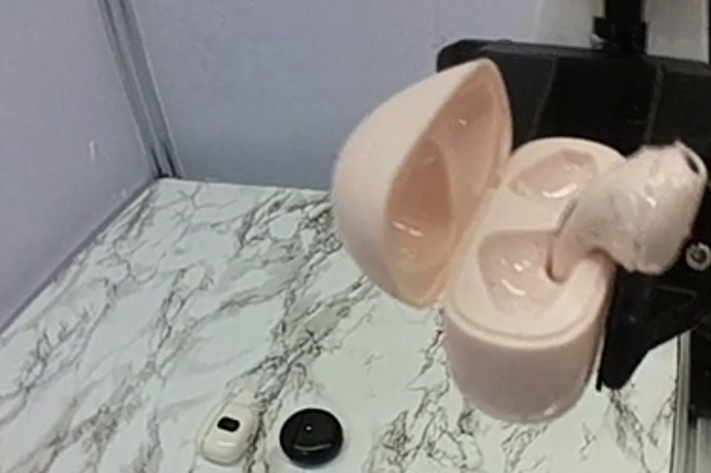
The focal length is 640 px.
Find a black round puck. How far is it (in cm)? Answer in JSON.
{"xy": [311, 434], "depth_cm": 47.5}
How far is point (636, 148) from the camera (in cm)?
15.4
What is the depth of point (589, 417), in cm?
47.3
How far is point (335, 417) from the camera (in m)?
0.507
